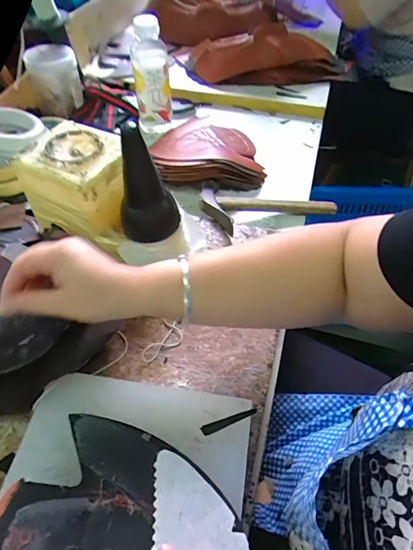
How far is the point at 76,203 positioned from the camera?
1.493ft

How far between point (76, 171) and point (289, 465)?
40.6 centimetres

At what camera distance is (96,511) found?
30.5cm

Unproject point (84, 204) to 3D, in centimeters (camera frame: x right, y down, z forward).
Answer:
(-13.9, -8.0, 44.9)

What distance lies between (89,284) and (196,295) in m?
0.093

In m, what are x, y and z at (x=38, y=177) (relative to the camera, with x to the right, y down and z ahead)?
(-0.194, -0.112, 0.455)

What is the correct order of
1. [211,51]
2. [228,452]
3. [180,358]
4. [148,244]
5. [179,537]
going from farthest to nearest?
[211,51] → [148,244] → [180,358] → [228,452] → [179,537]

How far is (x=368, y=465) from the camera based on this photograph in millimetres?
234

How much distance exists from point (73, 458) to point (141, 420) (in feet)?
0.206

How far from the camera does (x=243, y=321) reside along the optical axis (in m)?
0.370

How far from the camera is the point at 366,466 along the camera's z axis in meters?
0.237

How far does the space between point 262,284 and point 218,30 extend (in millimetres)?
827

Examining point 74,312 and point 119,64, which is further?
point 119,64

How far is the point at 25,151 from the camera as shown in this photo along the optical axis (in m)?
0.467

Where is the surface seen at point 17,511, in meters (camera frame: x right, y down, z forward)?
(-0.140, 0.176, 0.293)

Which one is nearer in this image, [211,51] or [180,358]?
[180,358]

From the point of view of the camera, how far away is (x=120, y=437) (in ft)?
1.108

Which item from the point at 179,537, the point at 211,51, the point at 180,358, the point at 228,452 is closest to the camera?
the point at 179,537

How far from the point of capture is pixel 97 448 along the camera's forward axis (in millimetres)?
335

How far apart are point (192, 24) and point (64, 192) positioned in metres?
0.739

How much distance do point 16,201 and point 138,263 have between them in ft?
0.841

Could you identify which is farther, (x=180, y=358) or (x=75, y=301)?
(x=180, y=358)

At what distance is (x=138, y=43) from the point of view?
661 mm
